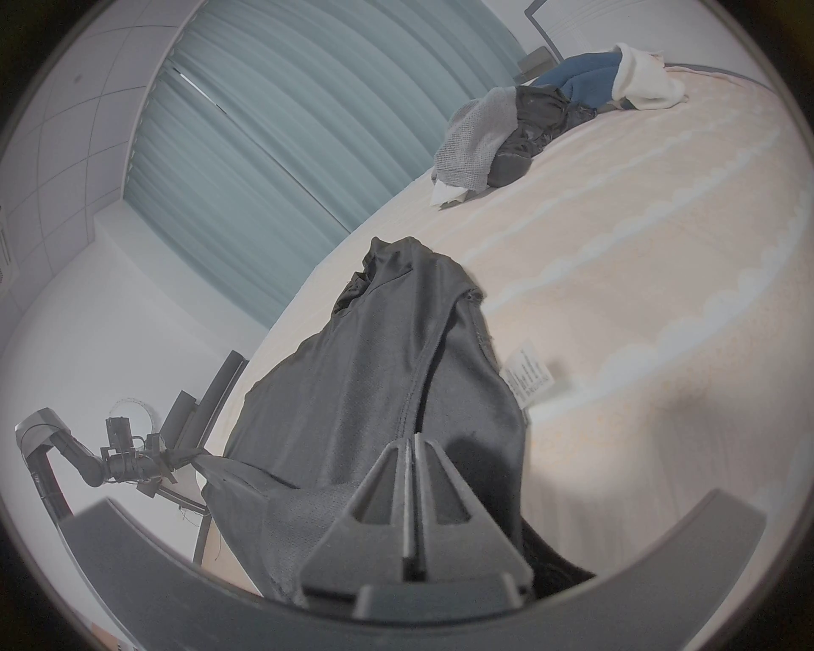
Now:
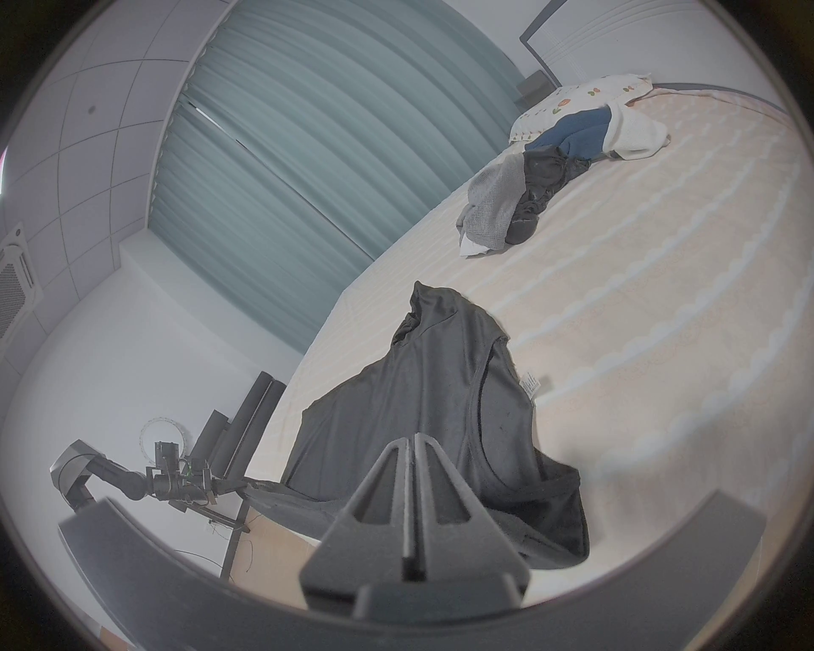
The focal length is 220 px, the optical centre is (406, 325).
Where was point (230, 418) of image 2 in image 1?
[198, 400]
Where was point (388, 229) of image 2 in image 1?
[368, 201]
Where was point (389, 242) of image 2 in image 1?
[368, 214]
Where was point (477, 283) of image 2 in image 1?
[446, 232]
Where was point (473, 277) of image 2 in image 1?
[444, 226]
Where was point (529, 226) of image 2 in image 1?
[521, 164]
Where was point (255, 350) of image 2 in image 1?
[226, 328]
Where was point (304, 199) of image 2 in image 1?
[281, 166]
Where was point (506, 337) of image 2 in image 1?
[480, 293]
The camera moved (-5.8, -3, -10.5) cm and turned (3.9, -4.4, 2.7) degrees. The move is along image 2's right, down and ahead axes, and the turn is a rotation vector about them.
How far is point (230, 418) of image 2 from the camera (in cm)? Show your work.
Same point in image 1: (198, 400)
Lens distortion: too large to triangulate
Depth ≈ 172.7 cm
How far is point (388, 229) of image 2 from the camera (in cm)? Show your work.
Same point in image 1: (368, 201)
Lens distortion: too large to triangulate
Depth ≈ 161.6 cm
